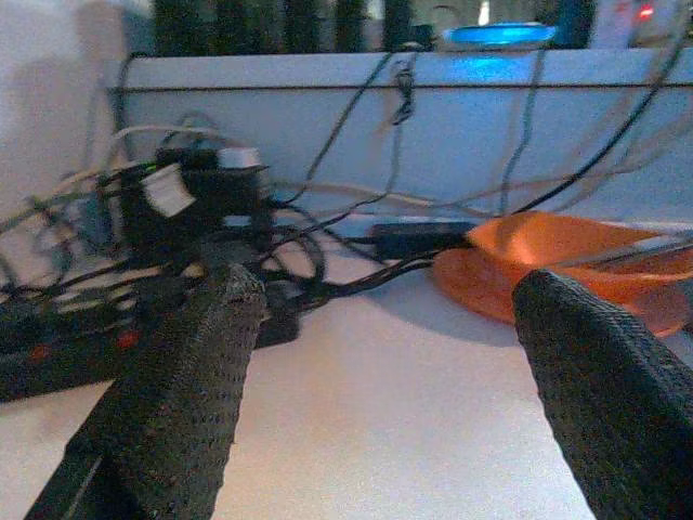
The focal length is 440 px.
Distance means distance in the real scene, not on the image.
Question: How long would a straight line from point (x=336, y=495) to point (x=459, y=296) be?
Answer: 9.1 in

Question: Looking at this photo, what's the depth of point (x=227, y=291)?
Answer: 3.3 in

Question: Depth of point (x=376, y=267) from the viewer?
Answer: 19.9 in

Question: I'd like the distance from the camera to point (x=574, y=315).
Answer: 3.1 in

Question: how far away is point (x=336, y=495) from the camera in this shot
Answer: 8.6 in

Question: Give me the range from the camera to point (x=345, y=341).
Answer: 13.9 in

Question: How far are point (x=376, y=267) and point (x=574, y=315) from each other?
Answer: 16.8 in

